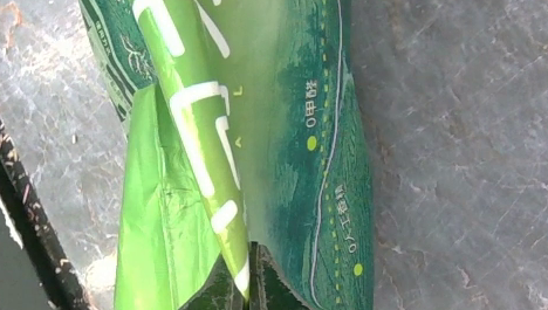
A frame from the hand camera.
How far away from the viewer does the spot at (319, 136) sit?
approx. 7.6 inches
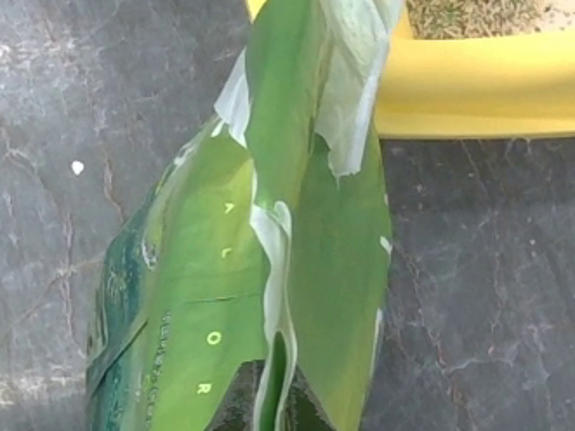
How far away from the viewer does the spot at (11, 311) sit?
approx. 15.7 inches
